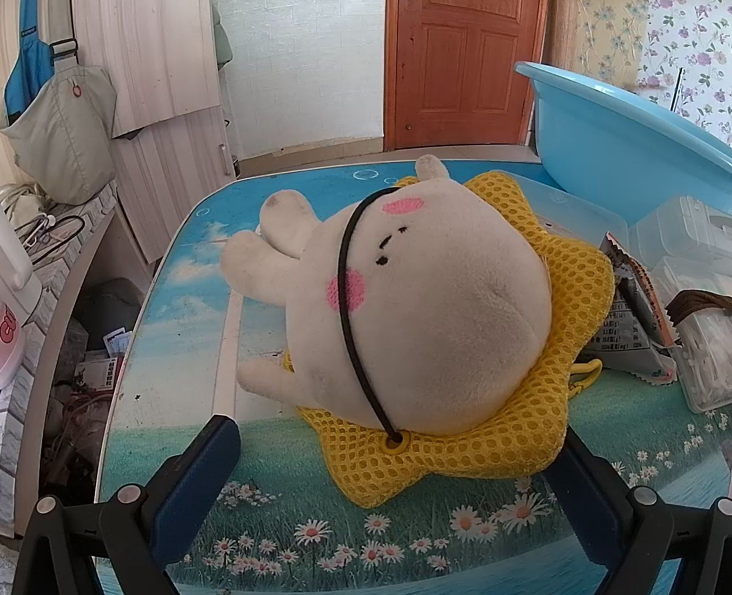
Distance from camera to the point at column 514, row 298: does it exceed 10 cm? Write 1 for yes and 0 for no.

0

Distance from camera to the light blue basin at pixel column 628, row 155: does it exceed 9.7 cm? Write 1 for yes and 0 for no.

1

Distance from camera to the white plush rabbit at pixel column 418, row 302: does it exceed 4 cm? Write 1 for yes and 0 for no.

1

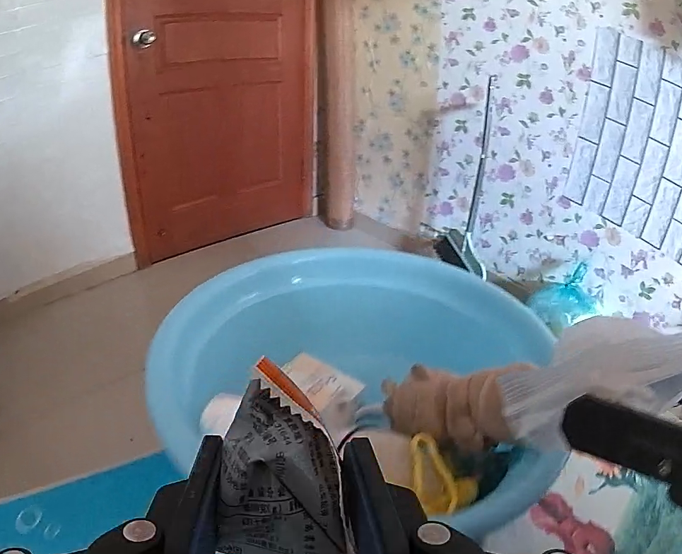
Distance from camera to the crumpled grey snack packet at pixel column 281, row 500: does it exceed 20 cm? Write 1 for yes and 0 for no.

0

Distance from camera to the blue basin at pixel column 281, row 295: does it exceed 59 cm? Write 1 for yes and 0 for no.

0

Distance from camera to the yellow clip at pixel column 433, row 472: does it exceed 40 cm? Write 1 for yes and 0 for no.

0

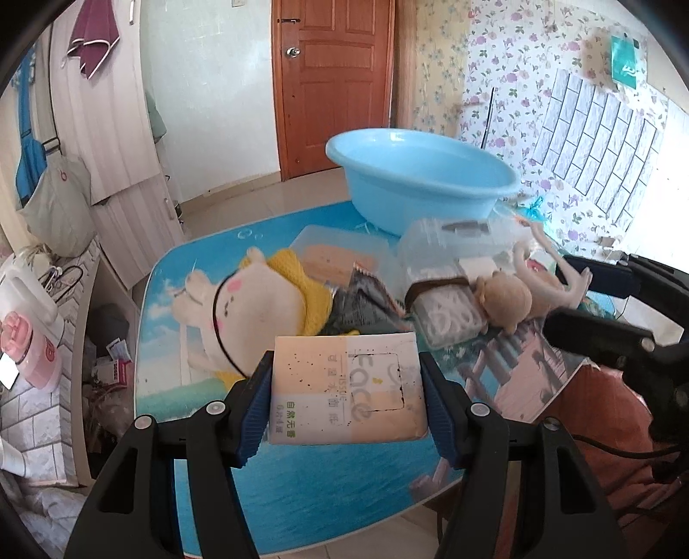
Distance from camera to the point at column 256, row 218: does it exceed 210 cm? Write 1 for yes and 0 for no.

0

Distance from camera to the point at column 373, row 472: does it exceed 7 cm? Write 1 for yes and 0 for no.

1

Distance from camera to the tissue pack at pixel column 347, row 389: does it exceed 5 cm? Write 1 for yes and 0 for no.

1

